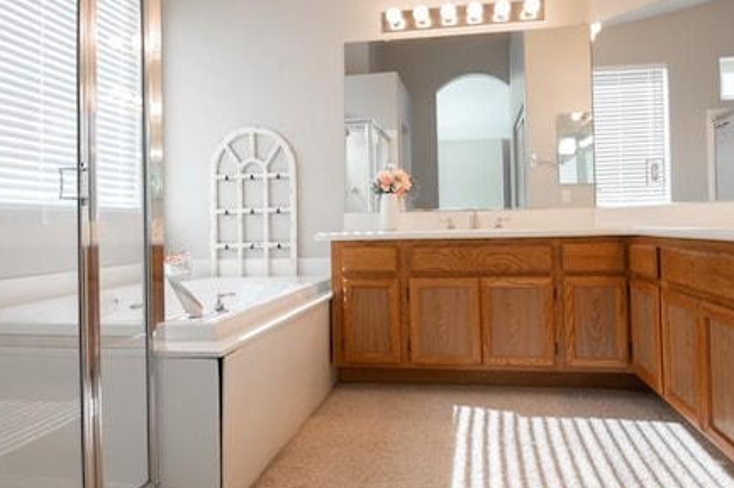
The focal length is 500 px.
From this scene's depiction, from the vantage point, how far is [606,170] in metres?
2.92

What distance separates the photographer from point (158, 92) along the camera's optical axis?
5.63ft

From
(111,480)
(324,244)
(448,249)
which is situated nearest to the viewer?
(111,480)

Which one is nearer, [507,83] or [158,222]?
[158,222]

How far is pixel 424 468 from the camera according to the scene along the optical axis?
186cm

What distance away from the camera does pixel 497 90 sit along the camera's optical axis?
3.10m

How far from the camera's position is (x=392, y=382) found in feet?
9.44

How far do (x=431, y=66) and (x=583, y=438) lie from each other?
2.27 meters

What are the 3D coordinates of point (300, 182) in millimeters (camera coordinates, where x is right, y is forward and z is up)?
(-431, 3335, 414)

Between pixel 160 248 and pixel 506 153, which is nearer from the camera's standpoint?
pixel 160 248

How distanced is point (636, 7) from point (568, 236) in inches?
54.6

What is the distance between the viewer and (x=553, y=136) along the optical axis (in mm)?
2996

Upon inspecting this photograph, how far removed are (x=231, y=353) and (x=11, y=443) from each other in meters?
0.67

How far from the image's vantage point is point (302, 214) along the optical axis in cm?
334

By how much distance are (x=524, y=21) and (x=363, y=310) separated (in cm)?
202

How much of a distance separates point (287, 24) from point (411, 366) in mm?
2337

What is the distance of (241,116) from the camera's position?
11.2 feet

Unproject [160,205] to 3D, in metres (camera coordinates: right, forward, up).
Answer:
(-0.69, 1.71, 0.13)

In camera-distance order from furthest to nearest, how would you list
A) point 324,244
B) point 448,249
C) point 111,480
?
1. point 324,244
2. point 448,249
3. point 111,480

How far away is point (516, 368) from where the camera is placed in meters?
2.59

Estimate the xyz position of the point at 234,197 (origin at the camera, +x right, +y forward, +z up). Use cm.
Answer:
(-89, 344, 32)

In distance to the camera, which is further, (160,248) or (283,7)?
(283,7)

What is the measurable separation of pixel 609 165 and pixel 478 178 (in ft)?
2.50
